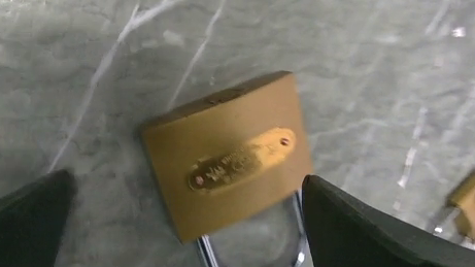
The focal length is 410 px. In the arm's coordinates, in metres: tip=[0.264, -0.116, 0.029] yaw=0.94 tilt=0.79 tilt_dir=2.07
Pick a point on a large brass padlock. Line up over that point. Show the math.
Large brass padlock: at (228, 156)
Going straight down, the gripper lands at: (179, 178)
Error right in the image ≈ 0.020 m
Error up in the image ≈ 0.007 m
Image right, in the arm's axes = (cos(yaw), sin(yaw)) = (cos(0.94), sin(0.94)) = (0.590, 0.808)
Image up, in the arm's axes = (-sin(yaw), cos(yaw)) = (-0.808, 0.590)
Move = error right × image right + error up × image up = 0.020 × (0.590, 0.808) + 0.007 × (-0.808, 0.590) = (0.006, 0.020) m
Target = tip + move = (0.264, -0.116) + (0.006, 0.020) = (0.270, -0.096) m
Distance to move = √(0.006² + 0.020²) = 0.021 m
Lined up already (within 0.02 m)? 0.021 ≥ 0.02, so no
